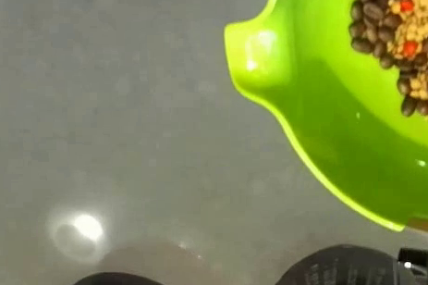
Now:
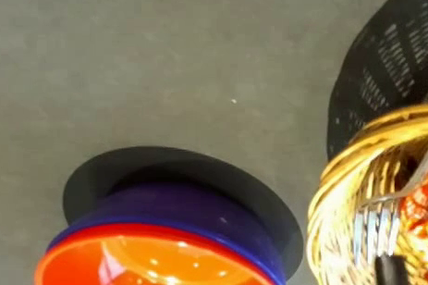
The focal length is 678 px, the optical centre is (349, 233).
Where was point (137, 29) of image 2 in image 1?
[168, 215]
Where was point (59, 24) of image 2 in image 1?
[122, 198]
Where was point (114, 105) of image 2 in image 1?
[133, 249]
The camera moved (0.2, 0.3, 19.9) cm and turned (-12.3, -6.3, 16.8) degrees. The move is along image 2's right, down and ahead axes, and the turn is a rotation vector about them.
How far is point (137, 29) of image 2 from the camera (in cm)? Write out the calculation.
In image 1: (168, 215)
Lens distortion: small
Without the rotation = (168, 215) rotated by (12.3, 6.3, -16.8) degrees = (223, 113)
Shift in x = 223 − 137 = 86 px
Pixels from centre = 223 − 349 = -126 px
Depth = (focal length × move right − pixels from centre × move ahead) / shift = (678 × 0.2 − (-126) × 19.9) / 86 = (135.6 − (-2507.4)) / 86 = 2643 / 86 = 30.7 cm
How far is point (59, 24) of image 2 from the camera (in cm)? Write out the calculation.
In image 1: (122, 198)
Lens distortion: small
Without the rotation = (122, 198) rotated by (12.3, 6.3, -16.8) degrees = (176, 111)
Shift in x = 176 − 59 = 117 px
Pixels from centre = 176 − 349 = -173 px
Depth = (focal length × move right − pixels from centre × move ahead) / shift = (678 × 0.2 − (-173) × 19.9) / 117 = (135.6 − (-3442.7)) / 117 = 3578.3 / 117 = 30.6 cm
